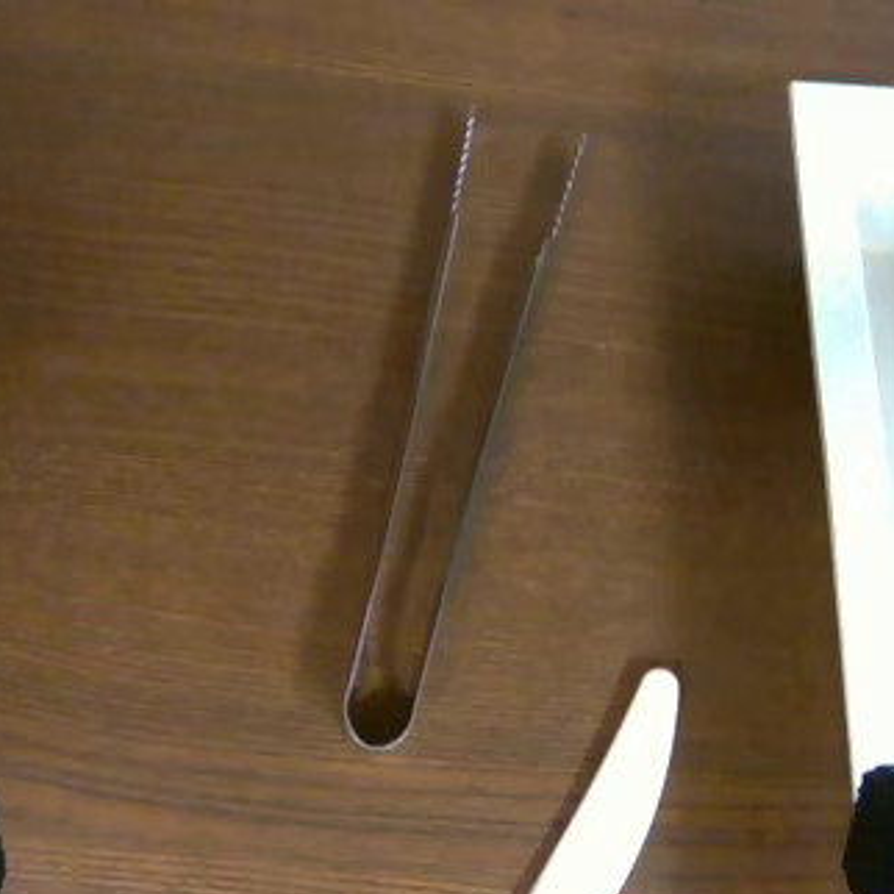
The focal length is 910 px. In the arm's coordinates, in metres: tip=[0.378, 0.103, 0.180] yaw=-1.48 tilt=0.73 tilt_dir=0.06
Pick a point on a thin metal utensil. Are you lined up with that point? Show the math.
Thin metal utensil: pixel (367, 737)
Spot straight below the gripper: (410, 777)
Gap right in the image ≈ -0.013 m
Gap up in the image ≈ 0.012 m
Image right, in the arm's axes = (cos(yaw), sin(yaw)) = (cos(-1.48), sin(-1.48)) = (0.091, -0.996)
Image up, in the arm's axes = (-sin(yaw), cos(yaw)) = (0.996, 0.091)
Move = gap right × image right + gap up × image up = -0.013 × (0.091, -0.996) + 0.012 × (0.996, 0.091) = (0.011, 0.014) m
Goal = tip + move = (0.378, 0.103) + (0.011, 0.014) = (0.389, 0.117) m
Distance to move = √(0.011² + 0.014²) = 0.018 m
Lined up (within 0.02 m)? 0.018 < 0.02, so yes
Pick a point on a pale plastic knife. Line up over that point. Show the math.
Pale plastic knife: pixel (589, 862)
Spot straight below the gripper: (410, 777)
Gap right in the image ≈ 0.055 m
Gap up in the image ≈ -0.024 m
Image right, in the arm's axes = (cos(yaw), sin(yaw)) = (cos(-1.48), sin(-1.48)) = (0.091, -0.996)
Image up, in the arm's axes = (-sin(yaw), cos(yaw)) = (0.996, 0.091)
Move = gap right × image right + gap up × image up = 0.055 × (0.091, -0.996) + (-0.024) × (0.996, 0.091) = (-0.019, -0.057) m
Goal = tip + move = (0.378, 0.103) + (-0.019, -0.057) = (0.359, 0.046) m
Distance to move = √((-0.019)² + (-0.057)²) = 0.060 m
Already lined up (within 0.02 m)? 0.060 ≥ 0.02, so no
